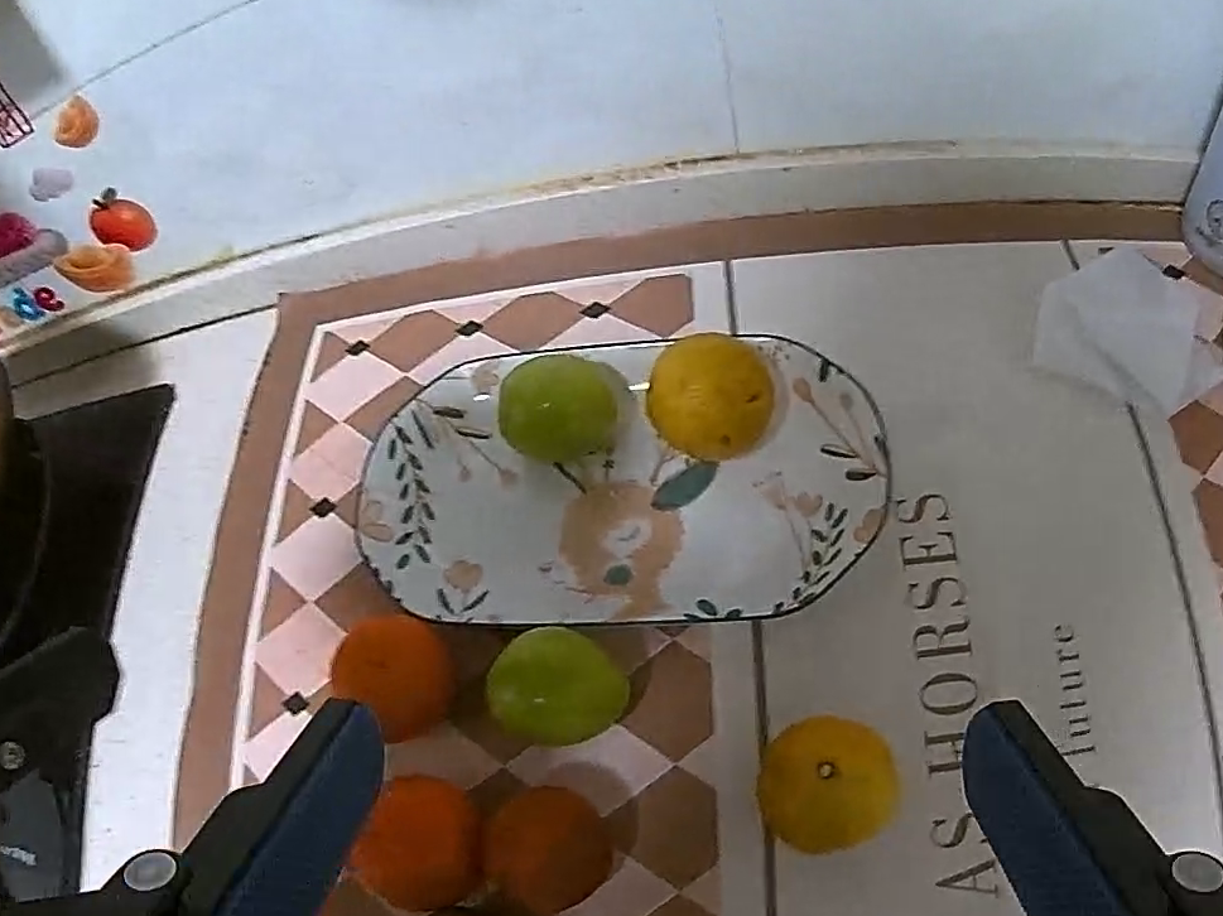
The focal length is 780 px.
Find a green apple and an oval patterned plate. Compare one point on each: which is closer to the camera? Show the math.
Green apple: at (552, 685), depth ≈ 31.7 cm
Oval patterned plate: at (475, 531), depth ≈ 40.1 cm
Compare the depths: 31.7 < 40.1
Answer: green apple
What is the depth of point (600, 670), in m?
0.326
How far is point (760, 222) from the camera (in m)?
0.482
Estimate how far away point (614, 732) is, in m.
0.351
